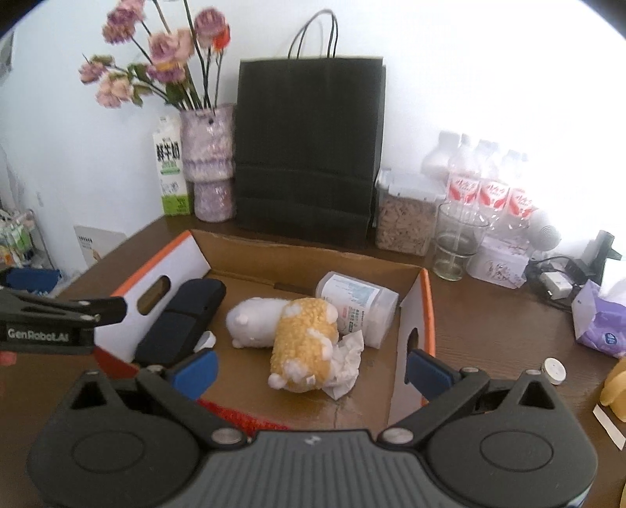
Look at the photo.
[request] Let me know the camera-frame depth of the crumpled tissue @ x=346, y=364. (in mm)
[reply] 275 mm
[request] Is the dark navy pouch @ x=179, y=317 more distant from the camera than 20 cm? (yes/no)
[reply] Yes
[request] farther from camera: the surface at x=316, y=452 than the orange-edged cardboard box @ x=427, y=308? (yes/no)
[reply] No
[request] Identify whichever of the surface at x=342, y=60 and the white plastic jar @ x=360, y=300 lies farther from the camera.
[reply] The surface at x=342, y=60
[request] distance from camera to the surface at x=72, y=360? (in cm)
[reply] 27.4 cm
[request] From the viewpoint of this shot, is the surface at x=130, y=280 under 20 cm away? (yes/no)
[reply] No
